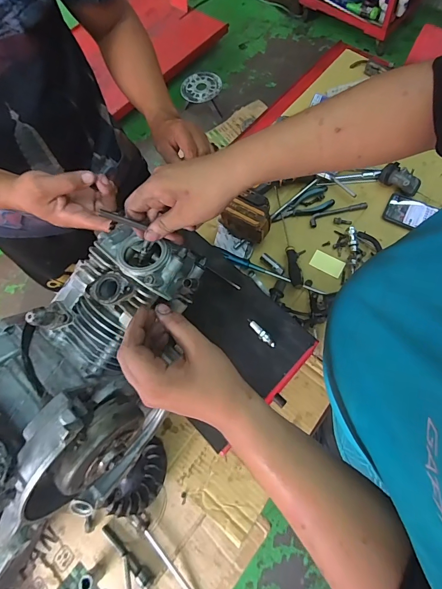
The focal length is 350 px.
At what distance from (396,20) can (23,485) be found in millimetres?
2399

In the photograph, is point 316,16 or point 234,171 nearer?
point 234,171

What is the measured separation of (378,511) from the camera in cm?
33.4

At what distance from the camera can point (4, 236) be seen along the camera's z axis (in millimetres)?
821

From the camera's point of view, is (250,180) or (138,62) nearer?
(250,180)

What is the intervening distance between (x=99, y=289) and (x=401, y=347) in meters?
0.319

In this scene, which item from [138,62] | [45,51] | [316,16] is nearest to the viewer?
[45,51]

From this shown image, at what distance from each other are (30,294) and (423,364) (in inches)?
68.43

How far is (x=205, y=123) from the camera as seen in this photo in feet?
5.987

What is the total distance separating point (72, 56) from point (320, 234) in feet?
2.034

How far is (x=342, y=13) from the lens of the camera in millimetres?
1715

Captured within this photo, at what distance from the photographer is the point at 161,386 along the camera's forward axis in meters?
0.337

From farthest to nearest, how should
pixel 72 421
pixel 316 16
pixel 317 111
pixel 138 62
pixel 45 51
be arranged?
pixel 316 16
pixel 138 62
pixel 45 51
pixel 72 421
pixel 317 111

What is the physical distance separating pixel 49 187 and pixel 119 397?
276 millimetres

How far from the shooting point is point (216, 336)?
2.060 feet

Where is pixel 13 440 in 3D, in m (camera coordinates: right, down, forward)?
(-0.209, 0.144, 0.417)

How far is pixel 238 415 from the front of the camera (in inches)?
13.97

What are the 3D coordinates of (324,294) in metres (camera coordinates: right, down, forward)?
(0.232, -0.004, 0.748)

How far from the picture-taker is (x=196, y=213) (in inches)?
14.39

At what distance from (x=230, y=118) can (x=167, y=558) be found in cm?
175.2

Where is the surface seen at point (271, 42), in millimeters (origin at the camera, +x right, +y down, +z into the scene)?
(306, -1524, 1857)

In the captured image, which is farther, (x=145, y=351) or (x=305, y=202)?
(x=305, y=202)

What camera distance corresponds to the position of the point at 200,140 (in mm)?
555
